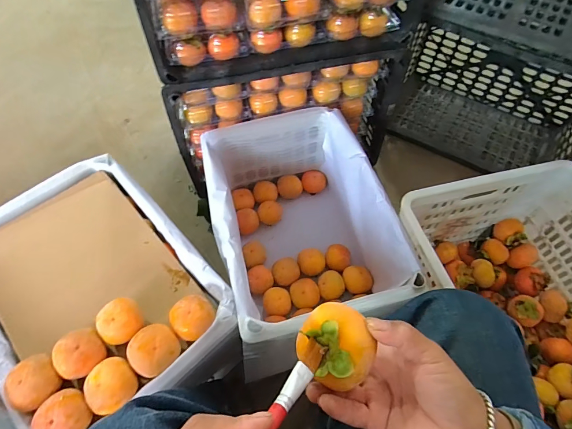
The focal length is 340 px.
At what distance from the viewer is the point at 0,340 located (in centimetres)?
46.9

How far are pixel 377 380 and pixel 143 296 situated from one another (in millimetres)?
375

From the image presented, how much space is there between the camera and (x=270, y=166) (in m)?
0.788

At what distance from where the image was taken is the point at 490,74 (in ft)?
3.089

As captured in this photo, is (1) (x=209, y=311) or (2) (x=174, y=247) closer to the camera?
(1) (x=209, y=311)

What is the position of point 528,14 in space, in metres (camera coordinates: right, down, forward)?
(0.495, -0.407, 0.691)

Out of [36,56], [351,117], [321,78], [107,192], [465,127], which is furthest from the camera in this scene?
[36,56]

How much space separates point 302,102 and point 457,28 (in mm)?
345

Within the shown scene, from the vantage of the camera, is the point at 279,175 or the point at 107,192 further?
the point at 279,175

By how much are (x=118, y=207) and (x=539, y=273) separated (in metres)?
0.797

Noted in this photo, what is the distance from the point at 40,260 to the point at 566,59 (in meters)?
1.001

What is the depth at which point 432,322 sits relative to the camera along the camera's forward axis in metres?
0.371

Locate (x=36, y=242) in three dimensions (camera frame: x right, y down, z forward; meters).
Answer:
(-0.415, 0.047, 0.563)

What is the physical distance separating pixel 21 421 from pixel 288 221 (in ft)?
1.839

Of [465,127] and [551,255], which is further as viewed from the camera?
[465,127]

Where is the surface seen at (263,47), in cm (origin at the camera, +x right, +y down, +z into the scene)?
(-4.0, -29.8, 60.5)

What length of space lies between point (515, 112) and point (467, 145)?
19.8 centimetres

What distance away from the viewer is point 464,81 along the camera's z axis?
3.280 feet

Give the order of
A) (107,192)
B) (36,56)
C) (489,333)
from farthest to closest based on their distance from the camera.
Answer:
(36,56)
(107,192)
(489,333)

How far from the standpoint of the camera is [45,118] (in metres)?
1.059

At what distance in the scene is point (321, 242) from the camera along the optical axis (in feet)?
2.592

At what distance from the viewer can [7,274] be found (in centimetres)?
53.7

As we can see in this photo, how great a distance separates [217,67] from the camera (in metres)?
0.613
